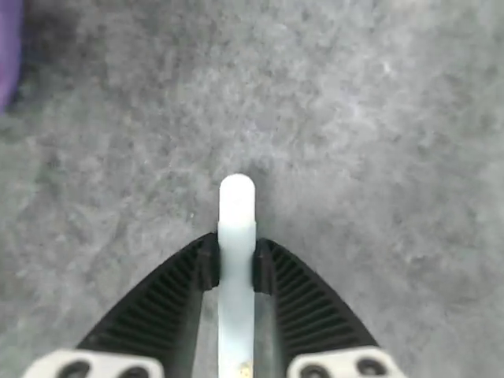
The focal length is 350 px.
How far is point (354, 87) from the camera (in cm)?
11.8
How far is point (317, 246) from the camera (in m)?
0.128
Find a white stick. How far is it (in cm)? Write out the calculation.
Pixel: (237, 201)
Endpoints: (220, 276), (251, 276)
Span in the image = 251 − 220 = 31 px
Actual span ≈ 1.1 cm
Distance = focal length × actual span / span in the image = 350 × 1.1 / 31 = 12.4 cm
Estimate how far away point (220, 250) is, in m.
0.121
